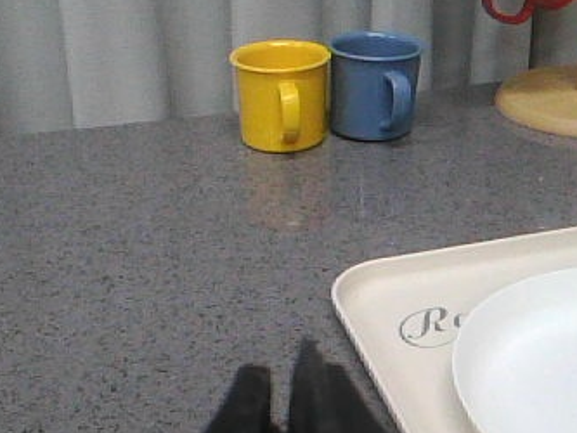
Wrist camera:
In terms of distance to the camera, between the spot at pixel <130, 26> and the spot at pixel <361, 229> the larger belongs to the spot at pixel <130, 26>.
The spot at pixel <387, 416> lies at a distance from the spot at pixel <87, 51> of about 43 centimetres.
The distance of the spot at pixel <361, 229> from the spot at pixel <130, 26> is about 28 centimetres.
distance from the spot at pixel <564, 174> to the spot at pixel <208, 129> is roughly 28 centimetres
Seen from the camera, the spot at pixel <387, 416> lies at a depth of 38 centimetres.
